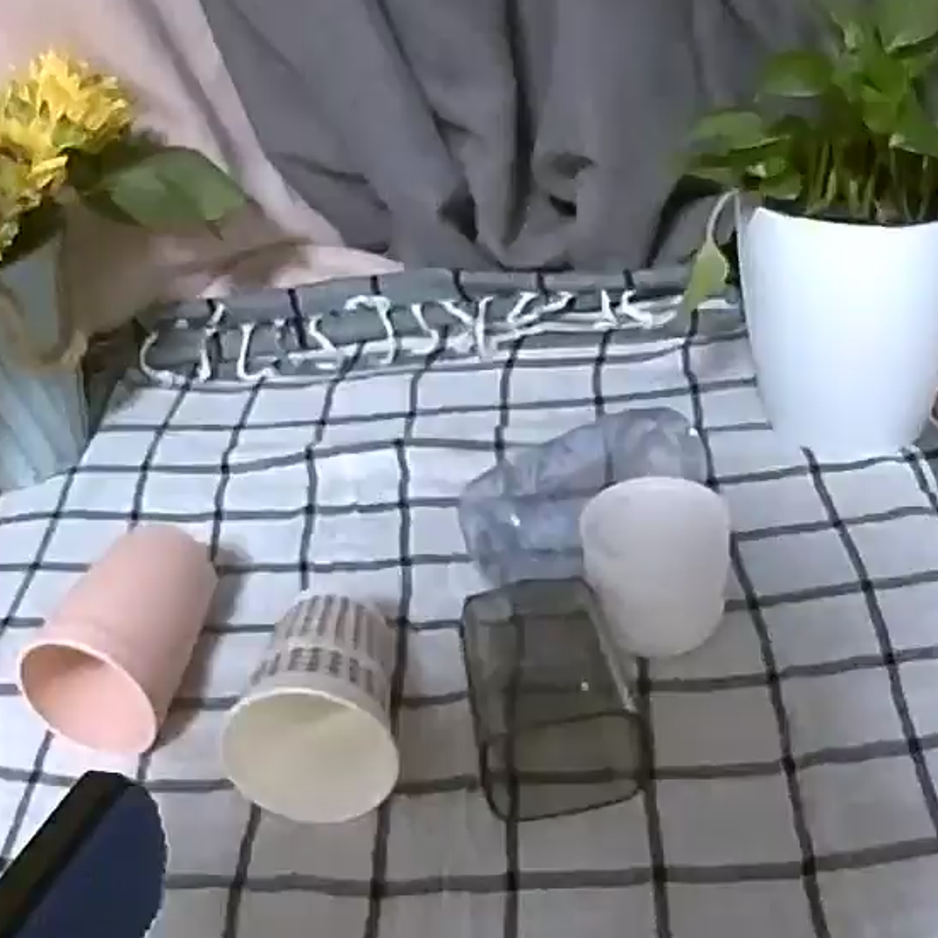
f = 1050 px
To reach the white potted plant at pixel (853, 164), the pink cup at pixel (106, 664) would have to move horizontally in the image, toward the right.
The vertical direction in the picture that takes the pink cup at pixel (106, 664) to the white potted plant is up.
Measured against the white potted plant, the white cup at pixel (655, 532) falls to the left in the image.
